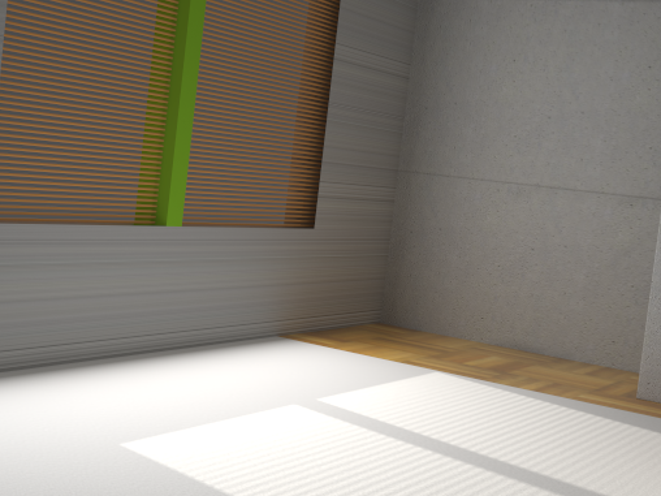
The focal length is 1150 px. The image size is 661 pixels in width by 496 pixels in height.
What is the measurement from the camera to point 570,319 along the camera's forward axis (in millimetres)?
7578

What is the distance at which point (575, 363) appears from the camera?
7.44 meters

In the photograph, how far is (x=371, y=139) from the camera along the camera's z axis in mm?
7762

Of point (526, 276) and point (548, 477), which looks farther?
point (526, 276)

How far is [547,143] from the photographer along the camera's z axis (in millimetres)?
7646

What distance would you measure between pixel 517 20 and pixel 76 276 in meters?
3.78

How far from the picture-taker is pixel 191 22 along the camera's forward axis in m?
5.87

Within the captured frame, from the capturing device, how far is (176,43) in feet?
19.3

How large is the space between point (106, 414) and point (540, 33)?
14.4 ft

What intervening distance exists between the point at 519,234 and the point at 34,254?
12.1ft

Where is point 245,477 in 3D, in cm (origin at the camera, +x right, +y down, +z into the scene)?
(-29, 77, 388)

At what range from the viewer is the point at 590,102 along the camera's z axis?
7505 mm

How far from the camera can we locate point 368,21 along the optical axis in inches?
296

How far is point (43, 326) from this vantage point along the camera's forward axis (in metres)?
5.22

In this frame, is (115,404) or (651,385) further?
(651,385)

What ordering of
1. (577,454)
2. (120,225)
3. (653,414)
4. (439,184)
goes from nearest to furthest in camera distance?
(577,454)
(120,225)
(653,414)
(439,184)

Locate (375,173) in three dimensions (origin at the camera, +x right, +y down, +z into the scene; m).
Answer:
(0.30, -0.51, 7.88)

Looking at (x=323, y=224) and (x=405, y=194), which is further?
(x=405, y=194)

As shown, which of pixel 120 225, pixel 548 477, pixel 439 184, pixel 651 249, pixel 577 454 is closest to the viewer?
pixel 548 477

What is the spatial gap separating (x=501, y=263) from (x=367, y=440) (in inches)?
133

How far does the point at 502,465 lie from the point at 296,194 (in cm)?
328

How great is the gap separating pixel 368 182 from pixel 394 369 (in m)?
1.80

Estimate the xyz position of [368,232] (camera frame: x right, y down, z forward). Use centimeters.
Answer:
(26, -11, 791)
